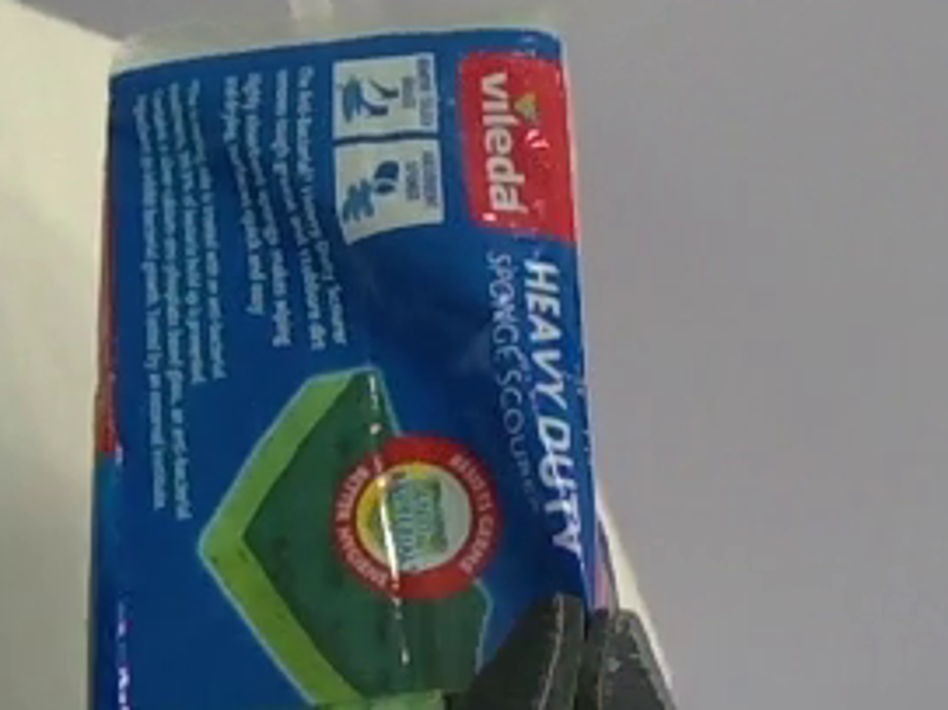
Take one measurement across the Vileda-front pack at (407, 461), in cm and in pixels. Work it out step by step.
True span ≈ 5.8 cm
Edges: (99, 461), (589, 461)
Span in pixels = 589 - 99 = 490 px
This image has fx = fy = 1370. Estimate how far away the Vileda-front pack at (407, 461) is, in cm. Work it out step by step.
Depth = focal length × true span / span in pixels = 1370 × 5.8 / 490 = 16.2 cm
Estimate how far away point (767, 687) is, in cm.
84.1
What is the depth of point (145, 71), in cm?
17.5
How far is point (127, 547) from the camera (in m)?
0.16
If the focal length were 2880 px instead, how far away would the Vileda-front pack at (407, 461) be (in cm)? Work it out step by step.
Depth = focal length × true span / span in pixels = 2880 × 5.8 / 490 = 34.1 cm
